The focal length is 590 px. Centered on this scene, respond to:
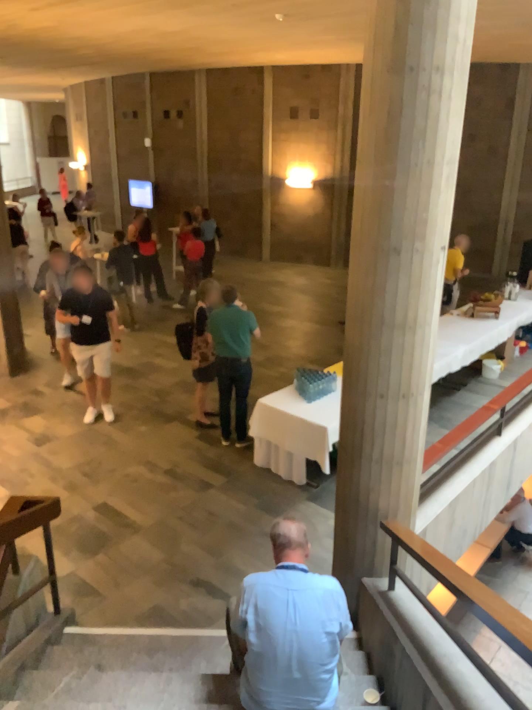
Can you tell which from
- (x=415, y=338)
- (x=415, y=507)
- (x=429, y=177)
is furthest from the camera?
(x=415, y=507)

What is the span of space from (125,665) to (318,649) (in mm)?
1356

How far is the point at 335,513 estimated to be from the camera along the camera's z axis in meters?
3.81

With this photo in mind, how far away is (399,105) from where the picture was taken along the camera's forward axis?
9.57 feet

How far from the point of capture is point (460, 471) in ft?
15.6

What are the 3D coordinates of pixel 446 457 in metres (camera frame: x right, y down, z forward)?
(1.44, 0.88, 4.73)

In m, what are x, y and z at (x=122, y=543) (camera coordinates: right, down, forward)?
(-1.19, 1.63, 4.93)

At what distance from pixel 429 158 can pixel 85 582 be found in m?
3.73

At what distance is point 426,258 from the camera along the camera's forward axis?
3.23 metres

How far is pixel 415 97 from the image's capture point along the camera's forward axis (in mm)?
2912

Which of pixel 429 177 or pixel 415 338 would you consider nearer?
pixel 429 177

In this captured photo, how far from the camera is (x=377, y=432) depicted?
3533mm

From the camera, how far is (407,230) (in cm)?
313

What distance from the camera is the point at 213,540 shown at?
196 inches

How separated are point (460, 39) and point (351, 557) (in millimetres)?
3013

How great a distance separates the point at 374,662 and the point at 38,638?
1.97 m

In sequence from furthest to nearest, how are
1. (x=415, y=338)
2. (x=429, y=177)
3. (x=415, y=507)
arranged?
(x=415, y=507) > (x=415, y=338) > (x=429, y=177)

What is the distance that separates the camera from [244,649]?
120 inches

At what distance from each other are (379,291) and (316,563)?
245 cm

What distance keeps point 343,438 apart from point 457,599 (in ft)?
4.57

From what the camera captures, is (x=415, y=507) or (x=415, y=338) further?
(x=415, y=507)

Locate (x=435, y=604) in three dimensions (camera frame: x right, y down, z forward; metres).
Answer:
(0.70, 1.06, 2.46)
